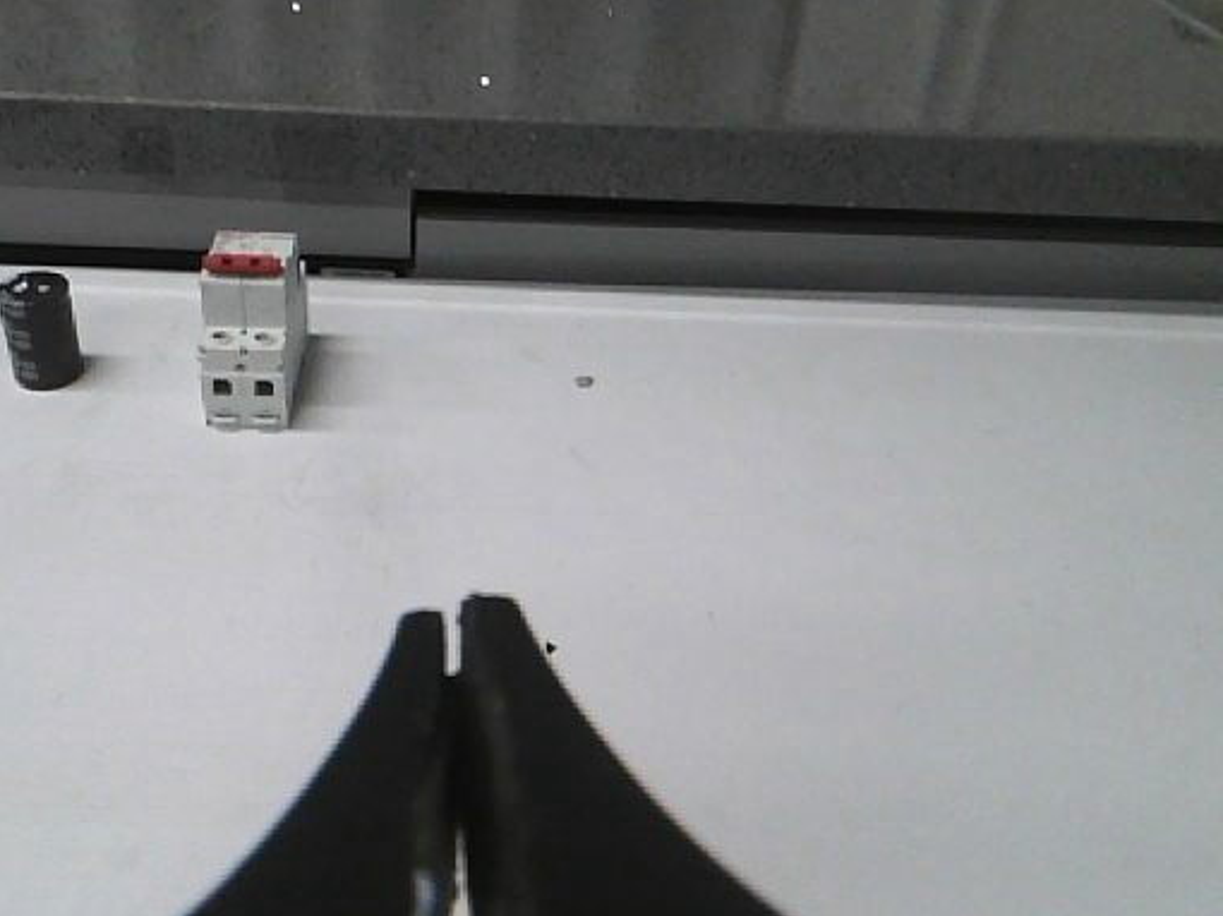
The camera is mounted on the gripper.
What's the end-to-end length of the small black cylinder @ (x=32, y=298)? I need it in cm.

approx. 5.2 cm

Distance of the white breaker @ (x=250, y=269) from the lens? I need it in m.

approx. 0.477 m

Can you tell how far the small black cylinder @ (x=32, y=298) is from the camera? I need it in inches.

approx. 19.7 in

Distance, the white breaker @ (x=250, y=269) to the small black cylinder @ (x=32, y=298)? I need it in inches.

approx. 3.9 in

